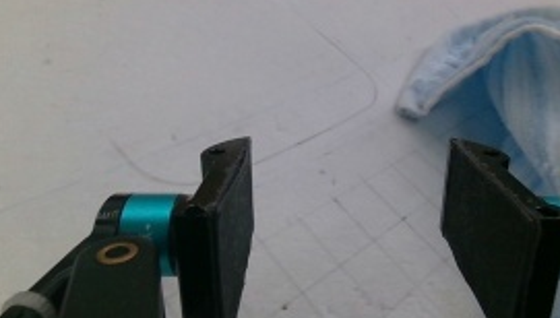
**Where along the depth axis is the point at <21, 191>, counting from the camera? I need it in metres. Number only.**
0.163

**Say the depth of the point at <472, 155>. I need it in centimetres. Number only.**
9.3

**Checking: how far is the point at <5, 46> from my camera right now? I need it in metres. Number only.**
0.210

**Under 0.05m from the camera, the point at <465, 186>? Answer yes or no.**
no

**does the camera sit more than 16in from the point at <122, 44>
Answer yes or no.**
no

